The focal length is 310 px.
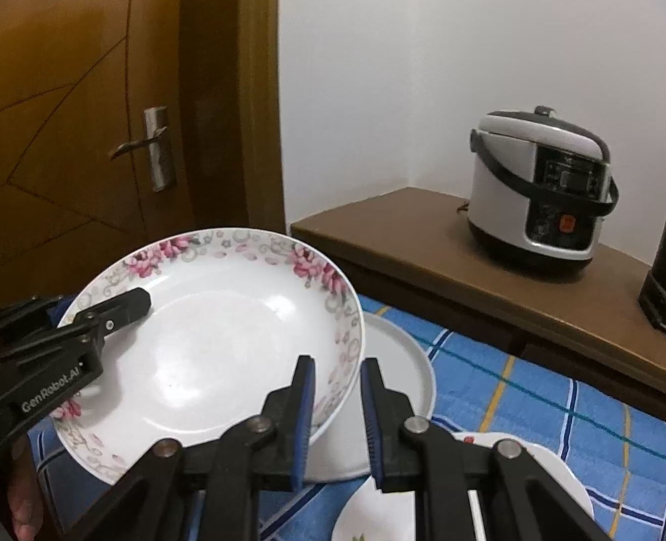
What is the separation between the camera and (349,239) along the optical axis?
1.433ft

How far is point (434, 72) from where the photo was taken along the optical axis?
1.952 feet

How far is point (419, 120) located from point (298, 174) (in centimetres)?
40.1

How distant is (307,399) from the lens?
92 millimetres

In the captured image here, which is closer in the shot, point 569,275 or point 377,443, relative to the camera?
point 377,443

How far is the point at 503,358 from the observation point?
10.85 inches

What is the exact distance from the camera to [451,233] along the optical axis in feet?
1.54

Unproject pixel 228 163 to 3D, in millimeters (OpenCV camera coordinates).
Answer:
(-152, -159, 411)

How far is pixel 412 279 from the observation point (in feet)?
1.24

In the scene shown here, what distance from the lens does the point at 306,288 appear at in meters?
0.18

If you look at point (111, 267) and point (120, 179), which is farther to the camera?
point (120, 179)

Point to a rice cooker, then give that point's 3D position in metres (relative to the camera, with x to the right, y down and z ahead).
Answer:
(539, 192), at (0.236, -0.094, 0.285)

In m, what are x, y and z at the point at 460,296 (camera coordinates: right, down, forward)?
(0.150, 0.030, 0.336)

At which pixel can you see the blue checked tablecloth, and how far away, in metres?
(519, 387), 0.238 metres

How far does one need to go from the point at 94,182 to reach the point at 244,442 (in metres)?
0.54

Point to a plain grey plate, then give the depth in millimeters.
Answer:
(399,372), 270 millimeters

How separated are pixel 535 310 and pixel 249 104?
16.97 inches

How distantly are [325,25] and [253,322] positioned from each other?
0.49 m

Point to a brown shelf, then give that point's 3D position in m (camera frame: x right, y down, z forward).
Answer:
[494, 267], at (0.212, -0.006, 0.363)

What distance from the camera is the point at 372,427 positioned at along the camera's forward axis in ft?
0.26

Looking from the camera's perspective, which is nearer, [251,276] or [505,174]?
[251,276]
